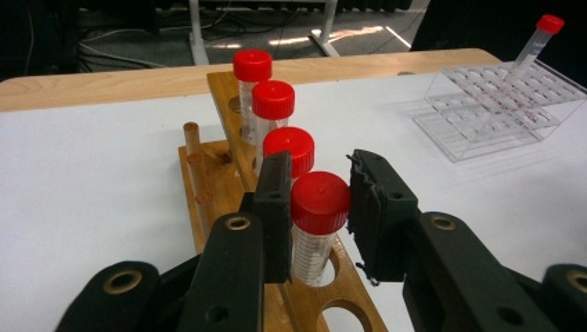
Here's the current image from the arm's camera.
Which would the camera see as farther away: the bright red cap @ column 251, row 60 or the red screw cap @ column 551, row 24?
Probably the red screw cap.
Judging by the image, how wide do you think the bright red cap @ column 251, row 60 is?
Around 2.0 cm, I'd say.
